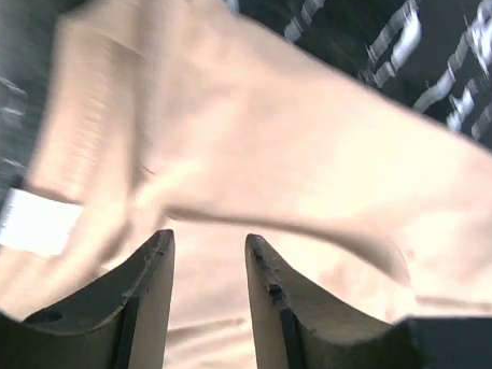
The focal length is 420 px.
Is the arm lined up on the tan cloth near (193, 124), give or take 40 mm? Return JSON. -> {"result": true}
